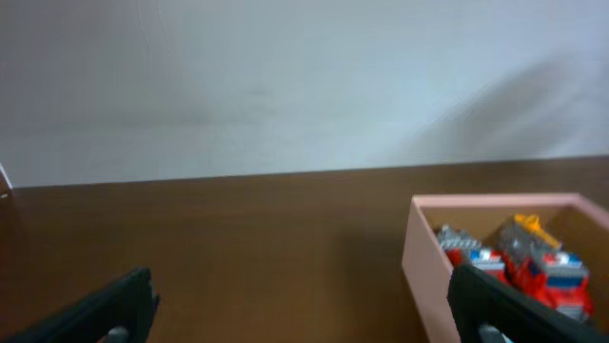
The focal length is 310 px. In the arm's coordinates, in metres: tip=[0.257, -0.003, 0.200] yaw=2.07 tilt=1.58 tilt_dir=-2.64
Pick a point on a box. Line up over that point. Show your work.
Box: at (574, 219)
Spot straight below the gripper: below the picture
Offset right in the picture: about 0.299 m
Offset up in the picture: about 0.216 m
Picture right, in the arm's axes = (cos(yaw), sin(yaw)) = (cos(2.07), sin(2.07)) = (-0.479, 0.878)
Picture up, in the arm's axes = (-sin(yaw), cos(yaw)) = (-0.878, -0.479)
Move = offset right * picture right + offset up * picture up = 0.299 * (-0.479, 0.878) + 0.216 * (-0.878, -0.479) = (-0.333, 0.159) m
Goal = tip + move = (0.257, -0.003) + (-0.333, 0.159) = (-0.076, 0.156) m
Distance to move = sqrt((-0.333)^2 + 0.159^2) = 0.369 m
Lined up before moving (within 0.02 m)? 0.369 >= 0.02, so no
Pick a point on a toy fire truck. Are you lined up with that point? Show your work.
Toy fire truck: at (546, 271)
Spot straight below the gripper: below the picture
Offset right in the picture: about 0.229 m
Offset up in the picture: about 0.154 m
Picture right, in the arm's axes = (cos(yaw), sin(yaw)) = (cos(2.07), sin(2.07)) = (-0.479, 0.878)
Picture up, in the arm's axes = (-sin(yaw), cos(yaw)) = (-0.878, -0.479)
Move = offset right * picture right + offset up * picture up = 0.229 * (-0.479, 0.878) + 0.154 * (-0.878, -0.479) = (-0.245, 0.127) m
Goal = tip + move = (0.257, -0.003) + (-0.245, 0.127) = (0.012, 0.124) m
Distance to move = sqrt((-0.245)^2 + 0.127^2) = 0.276 m
Lined up (within 0.02 m)? 0.276 >= 0.02, so no
